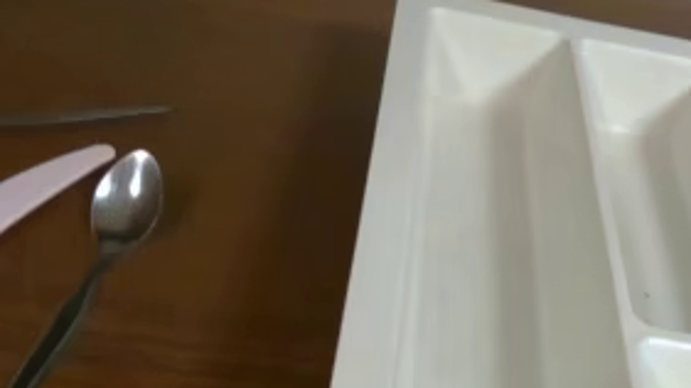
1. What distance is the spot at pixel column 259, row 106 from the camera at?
40.4 cm.
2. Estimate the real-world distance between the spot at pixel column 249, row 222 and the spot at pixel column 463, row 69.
14.8 cm.
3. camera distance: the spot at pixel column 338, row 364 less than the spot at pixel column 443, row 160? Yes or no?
Yes.
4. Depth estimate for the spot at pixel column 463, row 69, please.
41.6 cm.
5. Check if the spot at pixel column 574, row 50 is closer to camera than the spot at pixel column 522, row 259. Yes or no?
No.
